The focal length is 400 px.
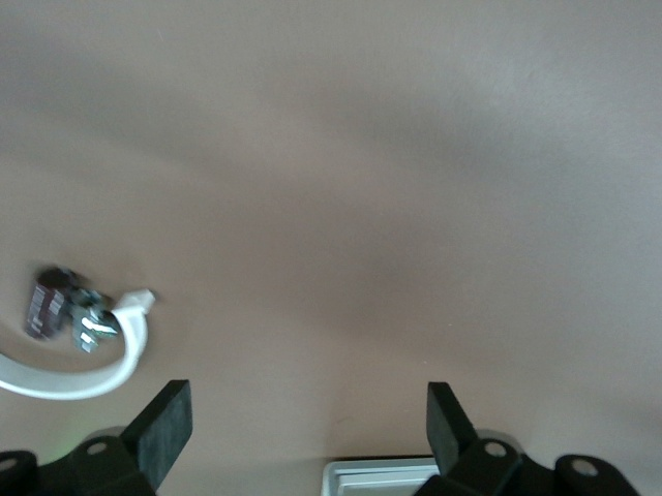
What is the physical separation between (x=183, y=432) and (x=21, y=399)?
39.6cm

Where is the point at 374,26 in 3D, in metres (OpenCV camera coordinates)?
(0.027, -0.150, 0.263)

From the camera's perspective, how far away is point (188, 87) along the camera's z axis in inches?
10.74

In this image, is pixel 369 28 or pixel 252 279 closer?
pixel 369 28

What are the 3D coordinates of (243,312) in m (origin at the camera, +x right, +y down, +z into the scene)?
(-0.086, 0.057, 0.380)

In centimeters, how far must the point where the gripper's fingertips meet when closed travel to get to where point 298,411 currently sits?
32.7

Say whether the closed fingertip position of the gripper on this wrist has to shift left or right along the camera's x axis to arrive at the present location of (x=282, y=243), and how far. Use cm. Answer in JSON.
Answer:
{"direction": "left", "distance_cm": 3.4}

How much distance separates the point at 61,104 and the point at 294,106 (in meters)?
0.159

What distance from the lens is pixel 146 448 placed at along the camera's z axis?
11.6 cm

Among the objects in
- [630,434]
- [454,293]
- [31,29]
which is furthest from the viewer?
[630,434]

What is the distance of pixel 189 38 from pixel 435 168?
0.199m

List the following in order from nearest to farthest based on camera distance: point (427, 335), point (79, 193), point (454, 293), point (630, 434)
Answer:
point (79, 193) < point (454, 293) < point (427, 335) < point (630, 434)

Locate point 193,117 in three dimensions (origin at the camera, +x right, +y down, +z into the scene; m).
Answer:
(-0.100, -0.096, 0.283)

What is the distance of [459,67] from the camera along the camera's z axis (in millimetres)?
281

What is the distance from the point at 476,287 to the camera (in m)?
0.389

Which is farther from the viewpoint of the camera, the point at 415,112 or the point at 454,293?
the point at 454,293

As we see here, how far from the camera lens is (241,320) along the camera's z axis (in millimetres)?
385

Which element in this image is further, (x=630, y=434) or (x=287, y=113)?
(x=630, y=434)

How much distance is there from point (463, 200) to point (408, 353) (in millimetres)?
180

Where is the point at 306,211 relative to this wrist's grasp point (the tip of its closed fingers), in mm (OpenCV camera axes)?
(-12, -96, 165)

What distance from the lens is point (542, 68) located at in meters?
0.286

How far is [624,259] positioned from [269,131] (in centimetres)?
35.6

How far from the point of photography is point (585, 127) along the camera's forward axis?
0.312 m

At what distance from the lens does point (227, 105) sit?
28.1cm

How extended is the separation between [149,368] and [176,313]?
82 millimetres

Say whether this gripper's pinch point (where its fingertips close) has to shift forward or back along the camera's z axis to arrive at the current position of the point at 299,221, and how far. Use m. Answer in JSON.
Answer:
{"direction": "forward", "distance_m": 0.170}

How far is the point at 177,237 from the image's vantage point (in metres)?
0.332
